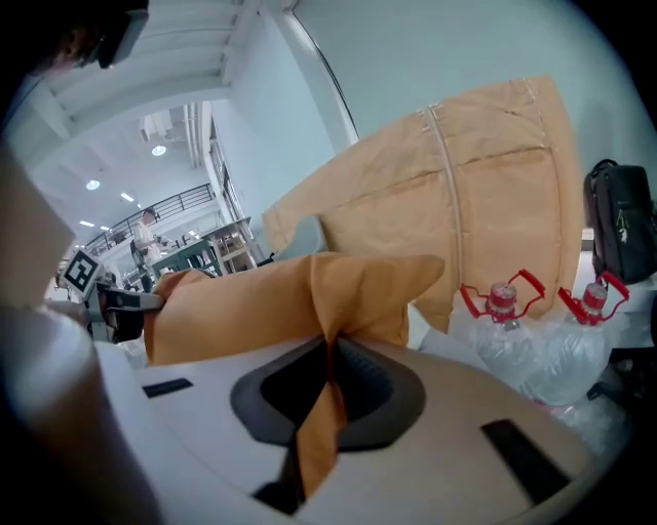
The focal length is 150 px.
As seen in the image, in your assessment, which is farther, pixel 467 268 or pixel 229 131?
pixel 229 131

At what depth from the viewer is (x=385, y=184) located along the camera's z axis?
527 mm

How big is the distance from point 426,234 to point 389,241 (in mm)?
158

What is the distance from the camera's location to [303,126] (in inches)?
27.89

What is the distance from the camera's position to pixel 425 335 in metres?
0.283

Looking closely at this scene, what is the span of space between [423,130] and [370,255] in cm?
54.9

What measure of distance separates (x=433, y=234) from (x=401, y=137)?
34.3 centimetres

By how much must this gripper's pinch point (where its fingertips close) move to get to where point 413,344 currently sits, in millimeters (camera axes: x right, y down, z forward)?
(187, 135, 177)

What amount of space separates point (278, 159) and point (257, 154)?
0.447 m

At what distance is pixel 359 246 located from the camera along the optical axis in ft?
2.485

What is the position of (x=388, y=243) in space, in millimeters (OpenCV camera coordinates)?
(250, -58, 629)

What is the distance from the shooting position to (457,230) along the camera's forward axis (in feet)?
1.339

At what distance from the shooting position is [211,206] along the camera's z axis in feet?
15.973

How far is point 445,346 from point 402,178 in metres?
0.505

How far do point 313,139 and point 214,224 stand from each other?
6.043m

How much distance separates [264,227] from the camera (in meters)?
1.575

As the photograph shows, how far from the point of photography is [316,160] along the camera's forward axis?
76.3 centimetres

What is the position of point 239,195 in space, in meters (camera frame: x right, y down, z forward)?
(-1.470, -1.014, 2.226)

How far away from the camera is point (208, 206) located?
4.813 m

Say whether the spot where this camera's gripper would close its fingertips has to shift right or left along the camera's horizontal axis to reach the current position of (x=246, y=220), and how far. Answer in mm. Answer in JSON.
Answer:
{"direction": "left", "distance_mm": 930}

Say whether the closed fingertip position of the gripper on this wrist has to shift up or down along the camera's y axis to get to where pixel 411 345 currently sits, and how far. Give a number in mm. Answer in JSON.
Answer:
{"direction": "down", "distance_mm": 137}

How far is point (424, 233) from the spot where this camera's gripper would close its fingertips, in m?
0.540

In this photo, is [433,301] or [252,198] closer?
[433,301]

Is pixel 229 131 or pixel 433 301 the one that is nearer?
pixel 433 301

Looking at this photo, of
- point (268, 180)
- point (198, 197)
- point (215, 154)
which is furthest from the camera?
point (198, 197)

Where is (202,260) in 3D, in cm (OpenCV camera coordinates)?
(-179.5, 5.4, 183.1)

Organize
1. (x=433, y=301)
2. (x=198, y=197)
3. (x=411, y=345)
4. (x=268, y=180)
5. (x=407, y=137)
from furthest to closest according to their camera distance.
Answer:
(x=198, y=197), (x=268, y=180), (x=433, y=301), (x=407, y=137), (x=411, y=345)
